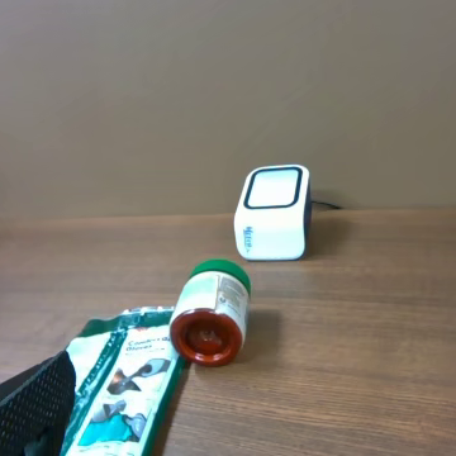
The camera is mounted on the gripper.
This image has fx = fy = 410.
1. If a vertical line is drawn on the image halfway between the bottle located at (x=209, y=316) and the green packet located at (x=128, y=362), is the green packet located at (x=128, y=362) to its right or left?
left
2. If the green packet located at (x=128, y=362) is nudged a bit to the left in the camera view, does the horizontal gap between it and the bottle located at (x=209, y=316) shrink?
no
